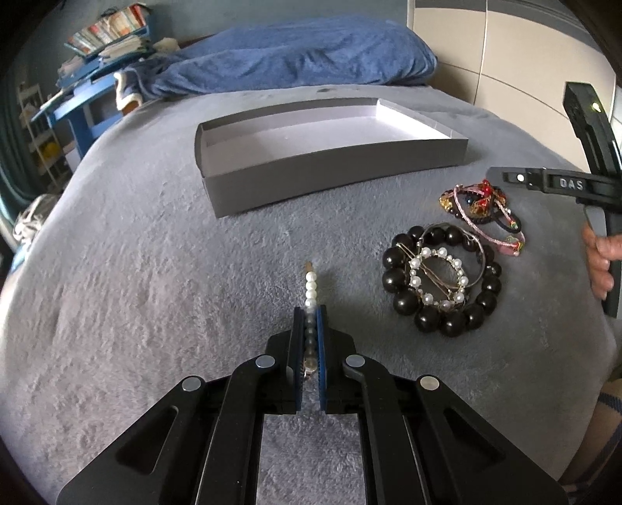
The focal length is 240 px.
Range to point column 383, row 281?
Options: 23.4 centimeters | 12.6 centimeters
12.6 centimeters
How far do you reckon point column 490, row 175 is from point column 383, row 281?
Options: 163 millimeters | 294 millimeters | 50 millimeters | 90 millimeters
163 millimeters
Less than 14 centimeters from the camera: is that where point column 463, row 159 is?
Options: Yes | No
No
